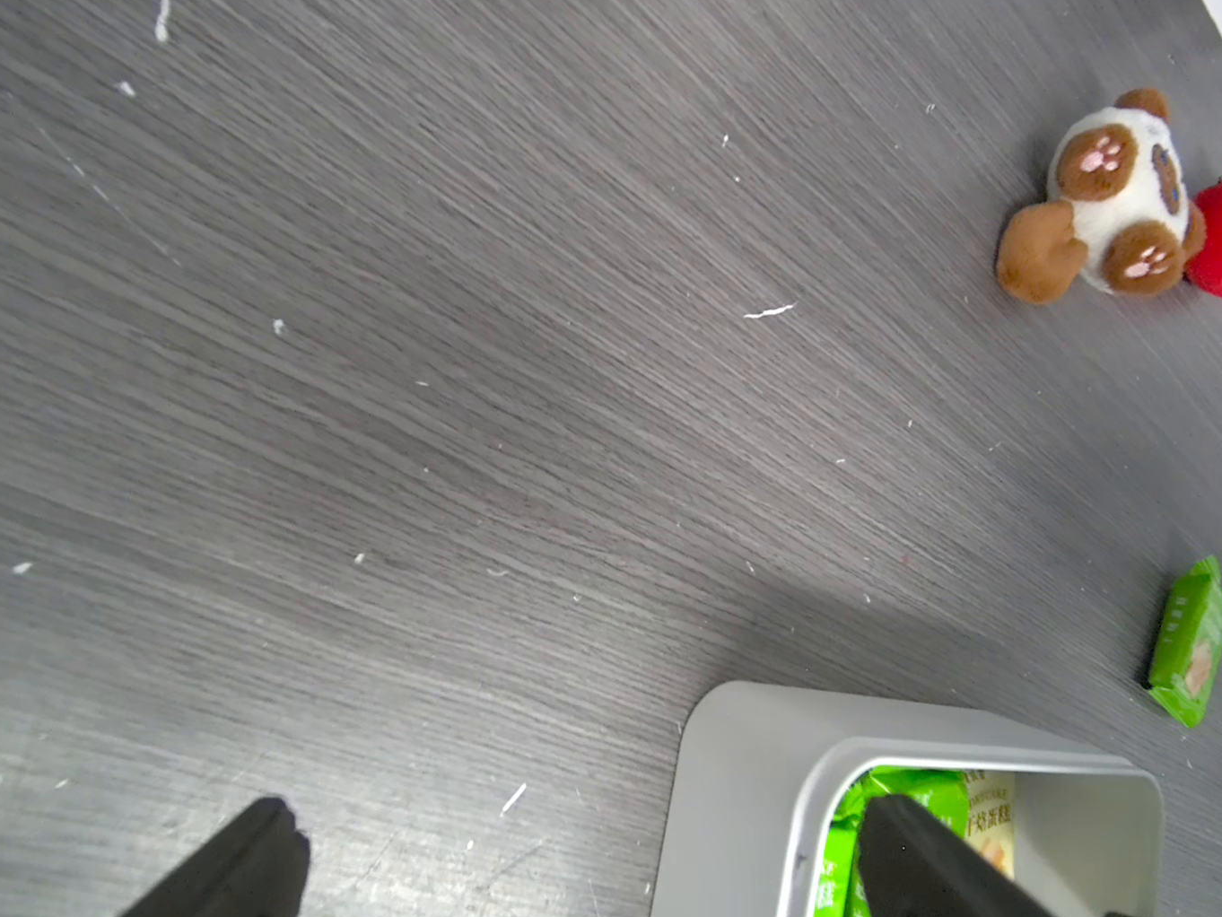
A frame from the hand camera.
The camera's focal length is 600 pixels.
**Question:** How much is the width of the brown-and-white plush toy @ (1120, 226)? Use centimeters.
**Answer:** About 8.1 centimetres

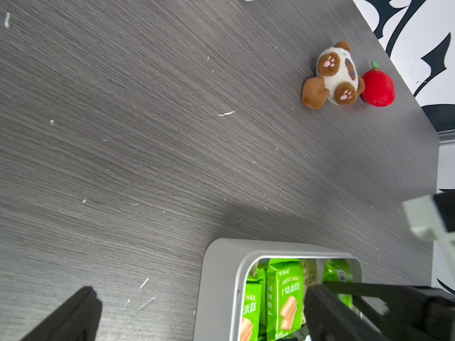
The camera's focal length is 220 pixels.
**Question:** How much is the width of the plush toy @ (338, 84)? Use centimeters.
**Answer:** About 8.3 centimetres

